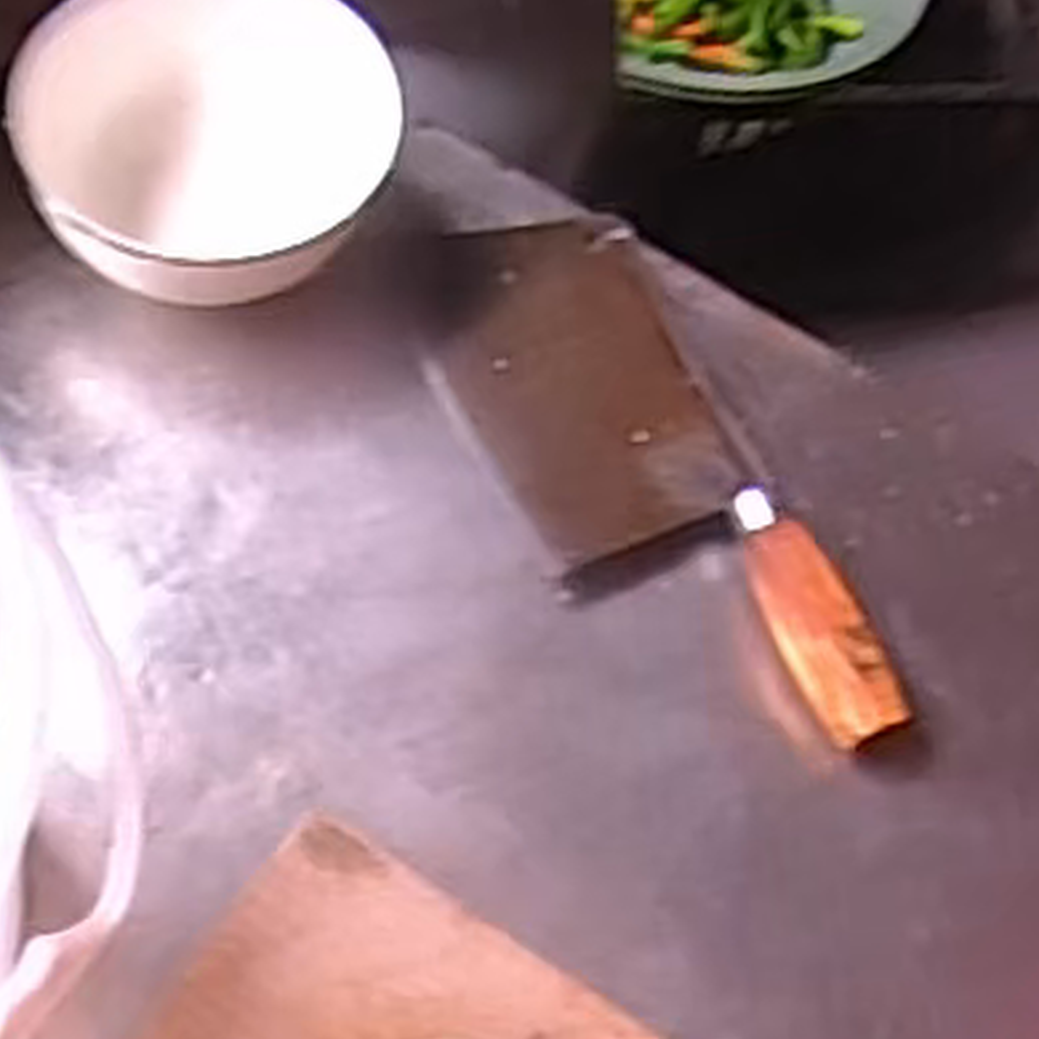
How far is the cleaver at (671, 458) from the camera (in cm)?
66.9
